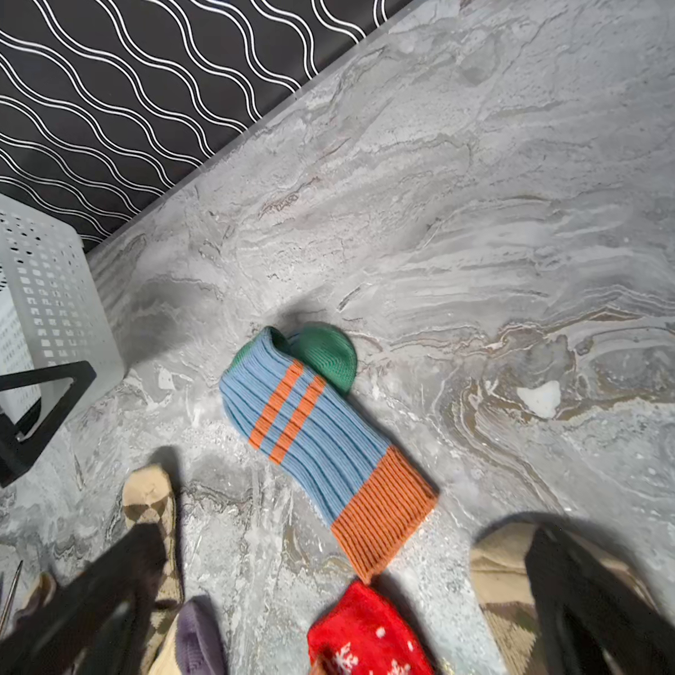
* **tool tip to the folded blue sock at 309,419:** 17 cm
